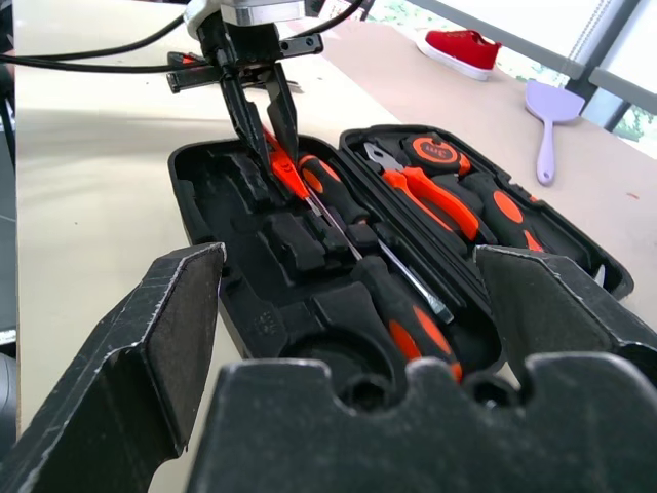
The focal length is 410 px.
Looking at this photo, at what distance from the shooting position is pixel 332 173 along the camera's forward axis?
317 millimetres

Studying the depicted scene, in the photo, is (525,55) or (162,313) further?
(525,55)

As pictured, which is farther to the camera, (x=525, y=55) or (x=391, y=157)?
(x=525, y=55)

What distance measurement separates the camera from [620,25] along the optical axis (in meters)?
0.69

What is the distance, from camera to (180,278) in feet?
0.23

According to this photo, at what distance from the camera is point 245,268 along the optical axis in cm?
24.6

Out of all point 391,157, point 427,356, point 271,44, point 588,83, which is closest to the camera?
point 427,356

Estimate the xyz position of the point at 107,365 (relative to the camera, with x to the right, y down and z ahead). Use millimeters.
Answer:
(-29, 17, 55)

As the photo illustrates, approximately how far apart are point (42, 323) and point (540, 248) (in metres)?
0.32

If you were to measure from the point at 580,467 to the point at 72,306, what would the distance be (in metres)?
0.23

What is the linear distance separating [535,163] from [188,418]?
0.50 metres

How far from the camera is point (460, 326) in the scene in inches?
9.48

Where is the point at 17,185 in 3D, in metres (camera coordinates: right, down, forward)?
(-0.207, -0.039, 0.271)

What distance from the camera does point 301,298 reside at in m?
0.24

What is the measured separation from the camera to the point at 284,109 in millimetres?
314

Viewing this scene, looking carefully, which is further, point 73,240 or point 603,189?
point 603,189

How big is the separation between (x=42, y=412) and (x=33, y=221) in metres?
0.25

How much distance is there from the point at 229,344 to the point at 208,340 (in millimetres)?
135

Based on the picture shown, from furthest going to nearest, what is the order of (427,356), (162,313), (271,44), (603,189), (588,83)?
(588,83) → (603,189) → (271,44) → (427,356) → (162,313)

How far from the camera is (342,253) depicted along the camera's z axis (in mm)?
262

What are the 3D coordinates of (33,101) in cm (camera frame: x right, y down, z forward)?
(-25.4, -12.4, 35.0)

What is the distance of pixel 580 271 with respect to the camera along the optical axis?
0.07 meters

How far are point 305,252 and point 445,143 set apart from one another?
21.8cm
